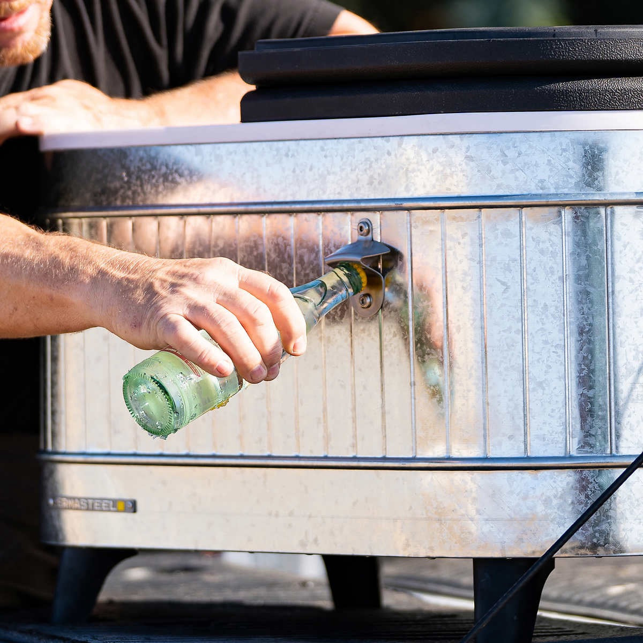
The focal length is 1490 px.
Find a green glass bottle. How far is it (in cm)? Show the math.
Location: (200, 390)
Opposite edges: (132, 415), (364, 273)
Apparent size = sqrt((364 - 132)^2 + (415 - 273)^2) = 272 px
Physical size: about 19.1 cm
Distance from the camera = focal length * physical size / apparent size = 1490 * 19.1 / 272 = 104.6 cm
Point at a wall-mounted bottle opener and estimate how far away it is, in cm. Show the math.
Location: (372, 267)
Opposite edges: (363, 218), (372, 316)
Apparent size = sqrt((372 - 363)^2 + (316 - 218)^2) = 98 px
Physical size: about 8.1 cm
Distance from the camera = focal length * physical size / apparent size = 1490 * 8.1 / 98 = 123.2 cm
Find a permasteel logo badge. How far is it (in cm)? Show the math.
Location: (93, 504)
Opposite edges: (47, 501), (135, 506)
Apparent size = sqrt((135 - 47)^2 + (506 - 501)^2) = 88 px
Physical size: about 8.0 cm
Distance from the camera = focal length * physical size / apparent size = 1490 * 8.0 / 88 = 135.5 cm
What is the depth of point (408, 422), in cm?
124.2
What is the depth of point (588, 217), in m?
1.21
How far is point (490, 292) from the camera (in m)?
1.22
